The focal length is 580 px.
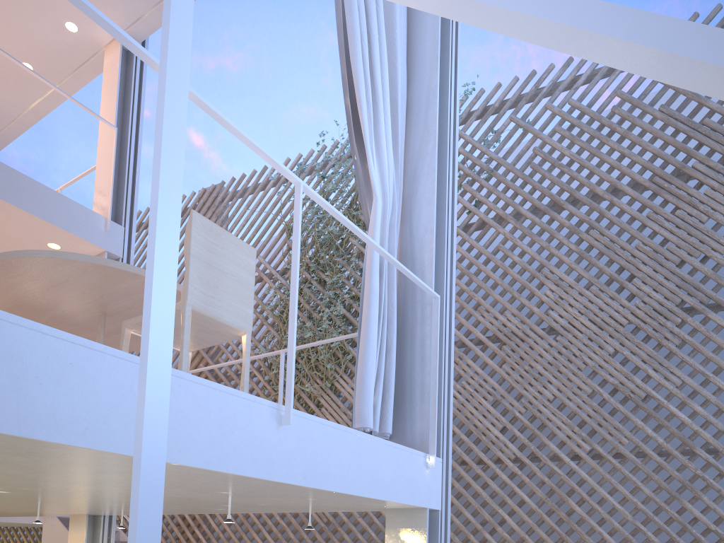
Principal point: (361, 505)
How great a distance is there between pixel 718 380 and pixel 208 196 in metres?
4.22

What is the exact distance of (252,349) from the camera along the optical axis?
14.5ft

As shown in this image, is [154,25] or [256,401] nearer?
[256,401]

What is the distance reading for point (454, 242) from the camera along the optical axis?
196 centimetres

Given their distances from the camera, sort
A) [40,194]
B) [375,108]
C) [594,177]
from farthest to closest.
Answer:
[594,177], [40,194], [375,108]

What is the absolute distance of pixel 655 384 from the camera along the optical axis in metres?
4.19

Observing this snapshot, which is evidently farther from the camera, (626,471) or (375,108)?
(626,471)

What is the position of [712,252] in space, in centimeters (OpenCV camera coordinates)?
(184, -133, 306)

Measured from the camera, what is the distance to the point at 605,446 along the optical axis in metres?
4.35

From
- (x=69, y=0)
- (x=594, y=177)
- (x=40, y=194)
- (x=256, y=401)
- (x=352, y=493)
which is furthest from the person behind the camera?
(x=594, y=177)

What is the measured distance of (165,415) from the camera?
34cm

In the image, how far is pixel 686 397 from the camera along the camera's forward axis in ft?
10.0

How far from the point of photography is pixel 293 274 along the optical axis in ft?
4.09

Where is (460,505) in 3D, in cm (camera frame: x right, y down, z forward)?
(61, 0, 359)

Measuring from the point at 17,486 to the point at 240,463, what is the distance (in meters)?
0.76

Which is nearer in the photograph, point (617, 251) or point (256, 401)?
point (256, 401)

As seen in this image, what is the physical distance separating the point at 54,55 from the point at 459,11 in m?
4.07

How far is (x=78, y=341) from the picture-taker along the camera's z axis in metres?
0.87

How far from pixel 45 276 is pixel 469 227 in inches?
123

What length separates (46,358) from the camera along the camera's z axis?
83 cm

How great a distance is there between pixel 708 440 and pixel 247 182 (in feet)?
13.0

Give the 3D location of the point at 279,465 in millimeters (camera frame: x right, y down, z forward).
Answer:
(-173, -84, 1225)

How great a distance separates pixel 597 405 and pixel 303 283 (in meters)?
2.33
